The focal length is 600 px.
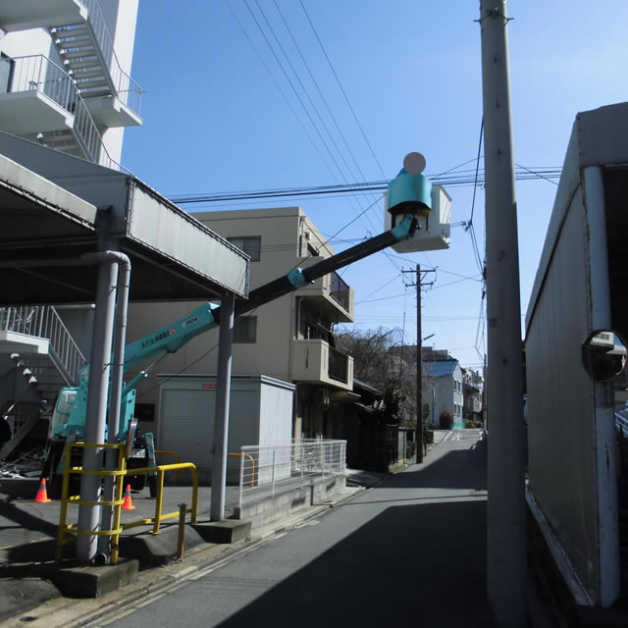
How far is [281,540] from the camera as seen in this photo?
10047 mm

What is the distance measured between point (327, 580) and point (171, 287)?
18.7ft

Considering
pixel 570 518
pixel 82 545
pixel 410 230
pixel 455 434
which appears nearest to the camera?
pixel 570 518

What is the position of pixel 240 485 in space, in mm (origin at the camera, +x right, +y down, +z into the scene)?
(-1238, 2900, 10086)

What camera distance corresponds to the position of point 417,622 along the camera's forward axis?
5.67 metres

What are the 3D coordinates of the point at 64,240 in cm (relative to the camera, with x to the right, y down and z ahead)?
(-302, -88, 719)

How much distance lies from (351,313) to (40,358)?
16.0m

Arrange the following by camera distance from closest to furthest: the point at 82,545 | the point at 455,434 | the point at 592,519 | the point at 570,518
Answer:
the point at 592,519
the point at 570,518
the point at 82,545
the point at 455,434

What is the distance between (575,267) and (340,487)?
15041 millimetres

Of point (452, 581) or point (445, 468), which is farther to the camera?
point (445, 468)

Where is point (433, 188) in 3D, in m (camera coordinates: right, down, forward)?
(1.72, -1.81, 8.61)

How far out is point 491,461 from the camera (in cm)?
509

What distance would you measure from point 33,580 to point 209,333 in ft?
55.9

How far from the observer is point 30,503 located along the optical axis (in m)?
11.1

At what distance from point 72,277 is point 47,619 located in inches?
245

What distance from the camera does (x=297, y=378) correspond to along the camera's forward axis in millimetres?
22000

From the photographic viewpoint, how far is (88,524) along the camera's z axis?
634 cm

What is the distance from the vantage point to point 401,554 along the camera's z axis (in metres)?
8.92

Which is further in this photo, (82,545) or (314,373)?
(314,373)

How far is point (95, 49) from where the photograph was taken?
56.9 ft

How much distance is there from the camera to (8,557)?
6.90 m

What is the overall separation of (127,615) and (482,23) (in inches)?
257

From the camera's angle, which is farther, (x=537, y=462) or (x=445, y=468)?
(x=445, y=468)
